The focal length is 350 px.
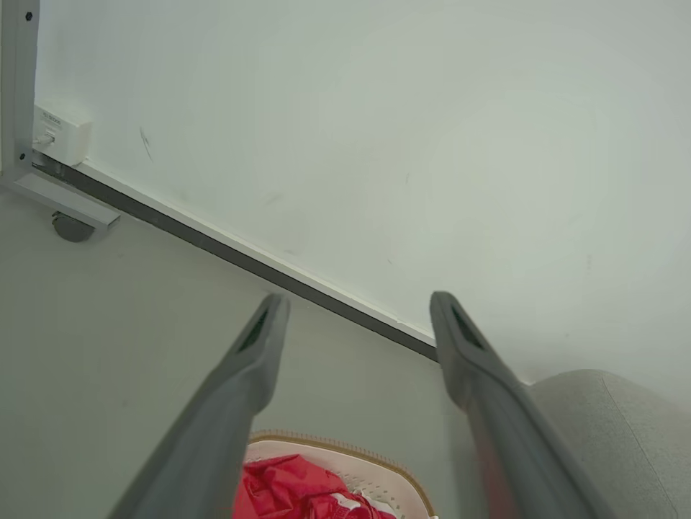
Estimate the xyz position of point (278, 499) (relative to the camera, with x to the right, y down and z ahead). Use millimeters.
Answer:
(-79, 281, 392)

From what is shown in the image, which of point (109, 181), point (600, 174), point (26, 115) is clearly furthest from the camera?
point (109, 181)

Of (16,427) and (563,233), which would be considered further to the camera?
(563,233)

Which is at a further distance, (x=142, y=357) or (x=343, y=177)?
(x=343, y=177)

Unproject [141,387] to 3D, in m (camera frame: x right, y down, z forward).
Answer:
(-0.311, 0.195, 0.522)

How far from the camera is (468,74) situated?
580mm

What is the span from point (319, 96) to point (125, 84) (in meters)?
0.35

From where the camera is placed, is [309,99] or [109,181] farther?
[109,181]

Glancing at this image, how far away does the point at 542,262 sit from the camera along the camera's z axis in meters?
0.74

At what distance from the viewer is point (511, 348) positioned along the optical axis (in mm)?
878

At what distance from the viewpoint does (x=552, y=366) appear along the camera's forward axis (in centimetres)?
89.8

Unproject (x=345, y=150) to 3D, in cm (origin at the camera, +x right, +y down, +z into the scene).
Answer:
(0.0, -20.4, 66.4)

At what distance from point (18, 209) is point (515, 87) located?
910mm

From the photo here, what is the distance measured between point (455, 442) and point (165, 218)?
80.9cm

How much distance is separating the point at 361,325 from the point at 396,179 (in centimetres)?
38.3

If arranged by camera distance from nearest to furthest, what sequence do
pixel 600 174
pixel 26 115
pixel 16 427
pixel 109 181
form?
pixel 16 427 < pixel 26 115 < pixel 600 174 < pixel 109 181

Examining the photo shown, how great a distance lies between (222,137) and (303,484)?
0.60 m

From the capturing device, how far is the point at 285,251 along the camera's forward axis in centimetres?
79.2

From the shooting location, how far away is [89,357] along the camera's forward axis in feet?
1.70

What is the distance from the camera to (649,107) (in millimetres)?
572

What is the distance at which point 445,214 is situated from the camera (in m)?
0.71

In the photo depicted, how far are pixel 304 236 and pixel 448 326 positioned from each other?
69.0cm

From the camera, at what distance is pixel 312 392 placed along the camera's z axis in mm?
668
